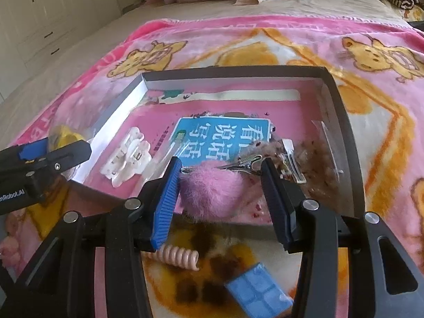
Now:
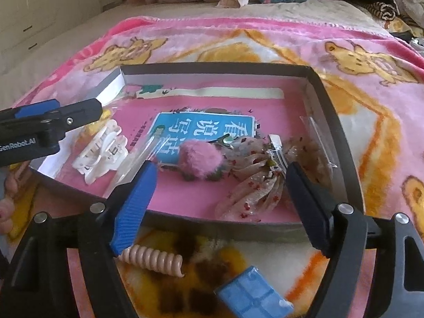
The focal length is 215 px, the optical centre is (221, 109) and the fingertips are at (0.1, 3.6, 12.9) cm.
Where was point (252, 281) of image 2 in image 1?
[257, 276]
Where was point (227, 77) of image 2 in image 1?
[245, 80]
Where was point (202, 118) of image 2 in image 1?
[220, 122]
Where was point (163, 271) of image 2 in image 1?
[181, 265]
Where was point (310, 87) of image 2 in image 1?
[325, 88]
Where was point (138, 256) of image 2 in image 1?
[158, 251]
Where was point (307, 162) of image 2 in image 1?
[317, 166]
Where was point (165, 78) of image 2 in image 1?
[185, 83]
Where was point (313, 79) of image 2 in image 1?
[328, 80]
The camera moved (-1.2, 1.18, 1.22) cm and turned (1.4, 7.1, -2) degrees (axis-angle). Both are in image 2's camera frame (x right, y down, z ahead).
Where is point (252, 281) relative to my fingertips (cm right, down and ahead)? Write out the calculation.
Match in image 1: (257, 276)
Lens distortion: large, but it mostly cancels out here
With the camera's turn undone = (257, 276) rotated by (-1.4, -7.1, 2) degrees = (225, 283)
Disparity in x = 225 - 252 = -27 px
Pixels from centre = 225 - 221 = 4 px
Depth = (focal length · move right - pixels from centre · move ahead) / disparity = (215 · (-1.2) - 4 · 1.22) / (-27) = (-258 - 4.88) / (-27) = -262.88 / (-27) = 9.7 cm
Right of the camera ≈ 1.9 cm
Down from the camera ≈ 10.3 cm
From the fingertips = (right, down, depth) - fingertips = (1.9, 10.3, 9.7) - (0.1, 3.6, 12.9) = (1.8, 6.7, -3.2) cm
Between the fingers? no
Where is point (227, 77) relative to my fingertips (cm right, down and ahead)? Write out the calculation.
Match in image 1: (245, 80)
Lens distortion: small
With the camera's turn undone = (245, 80) rotated by (-1.4, -7.1, 2) degrees = (219, 86)
Disparity in y = 86 - 77 = 9 px, too small to triangulate
Estimated depth ≈ 31.1 cm
Right of the camera = (x - centre x) · depth / focal length = (227 - 221) · 31.1 / 215 = 0.9 cm
Down from the camera = (y - centre y) · depth / focal length = (77 - 109) · 31.1 / 215 = -4.6 cm
From the fingertips = (right, down, depth) - fingertips = (0.9, -4.6, 31.1) - (0.1, 3.6, 12.9) = (0.8, -8.2, 18.2) cm
Between the fingers? no
